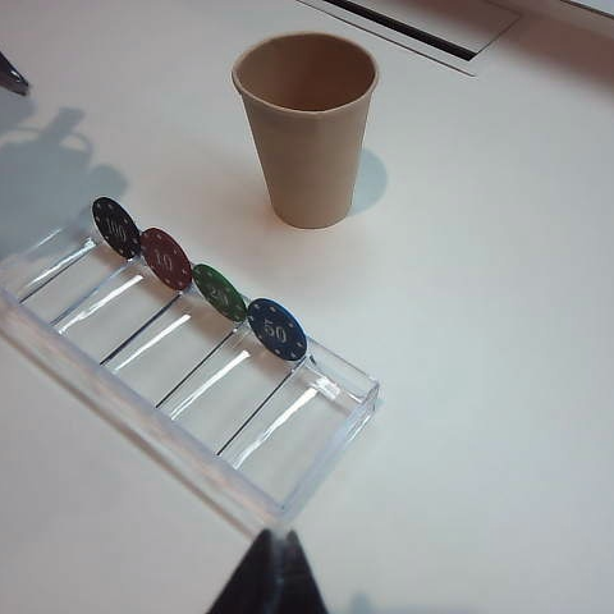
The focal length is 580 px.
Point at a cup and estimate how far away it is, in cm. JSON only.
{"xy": [306, 83], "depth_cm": 34.7}
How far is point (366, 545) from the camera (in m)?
0.256
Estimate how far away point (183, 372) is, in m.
0.306
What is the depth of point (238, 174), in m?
0.397
